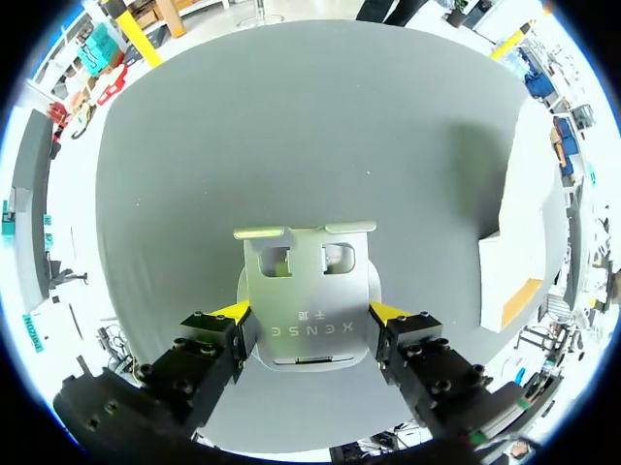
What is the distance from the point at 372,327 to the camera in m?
0.088

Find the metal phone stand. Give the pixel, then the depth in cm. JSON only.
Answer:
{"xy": [308, 281], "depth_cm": 9.0}

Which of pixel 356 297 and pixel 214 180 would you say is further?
pixel 214 180

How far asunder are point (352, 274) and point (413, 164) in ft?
0.578

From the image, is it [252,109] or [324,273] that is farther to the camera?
[252,109]

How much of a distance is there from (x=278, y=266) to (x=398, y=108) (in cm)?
23.5

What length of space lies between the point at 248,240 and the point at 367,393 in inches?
10.05

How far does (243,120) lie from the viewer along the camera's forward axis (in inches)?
7.58

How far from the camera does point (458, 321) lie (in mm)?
206

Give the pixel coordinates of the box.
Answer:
[519, 263]

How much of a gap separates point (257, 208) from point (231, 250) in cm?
4.8

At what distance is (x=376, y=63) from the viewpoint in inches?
8.19

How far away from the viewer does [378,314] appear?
0.084 metres

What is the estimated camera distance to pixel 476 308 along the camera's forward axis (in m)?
0.209

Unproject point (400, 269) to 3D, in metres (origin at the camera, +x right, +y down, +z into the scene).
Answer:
(0.093, 0.045, 0.200)

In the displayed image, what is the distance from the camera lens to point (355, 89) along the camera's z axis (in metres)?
0.203

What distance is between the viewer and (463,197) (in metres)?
0.210

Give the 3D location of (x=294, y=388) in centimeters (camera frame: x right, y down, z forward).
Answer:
(-2.1, 19.3, 18.7)
